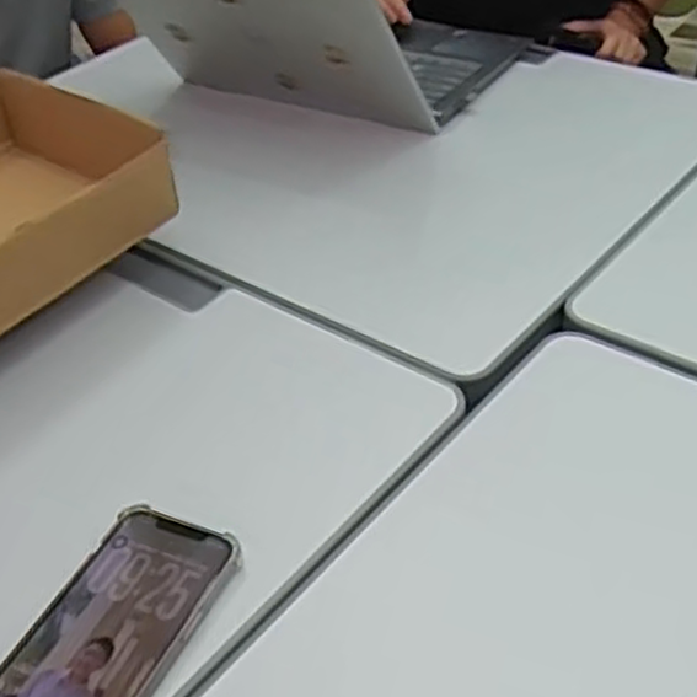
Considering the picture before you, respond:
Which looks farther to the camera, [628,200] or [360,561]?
[628,200]

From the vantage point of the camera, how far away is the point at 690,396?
1.883 feet

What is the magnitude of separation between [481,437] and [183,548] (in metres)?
0.196

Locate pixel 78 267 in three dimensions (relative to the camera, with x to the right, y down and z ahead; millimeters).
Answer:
(-195, -58, 663)

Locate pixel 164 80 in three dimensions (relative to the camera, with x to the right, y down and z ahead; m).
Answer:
(-0.202, -0.294, 1.018)

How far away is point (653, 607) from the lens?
0.511m

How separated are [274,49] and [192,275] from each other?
27.6 centimetres

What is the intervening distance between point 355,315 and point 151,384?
0.192 meters

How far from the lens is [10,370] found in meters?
0.627

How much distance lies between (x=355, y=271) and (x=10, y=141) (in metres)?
0.319

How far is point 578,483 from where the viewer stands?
0.555 m

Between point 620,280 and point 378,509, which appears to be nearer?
point 378,509

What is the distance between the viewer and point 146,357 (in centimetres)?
66.0

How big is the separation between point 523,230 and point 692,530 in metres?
0.362

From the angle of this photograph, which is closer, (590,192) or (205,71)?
(590,192)

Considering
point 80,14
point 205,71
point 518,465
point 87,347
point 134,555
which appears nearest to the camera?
point 134,555

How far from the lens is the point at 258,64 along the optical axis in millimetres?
909

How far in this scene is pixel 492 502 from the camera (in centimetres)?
55.2

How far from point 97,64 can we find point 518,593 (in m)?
0.791

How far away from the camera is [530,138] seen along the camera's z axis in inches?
34.58

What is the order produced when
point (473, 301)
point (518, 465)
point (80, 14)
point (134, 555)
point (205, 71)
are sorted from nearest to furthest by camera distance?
point (134, 555) → point (518, 465) → point (473, 301) → point (205, 71) → point (80, 14)

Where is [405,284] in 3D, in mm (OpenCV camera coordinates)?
(49, -55, 786)

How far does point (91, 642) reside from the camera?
468 millimetres
